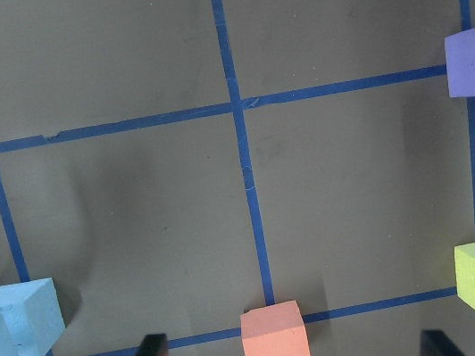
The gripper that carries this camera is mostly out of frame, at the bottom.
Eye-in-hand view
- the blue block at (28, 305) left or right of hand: left
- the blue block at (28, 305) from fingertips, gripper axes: 22.7 cm left, 7.1 cm down, 21.4 cm forward
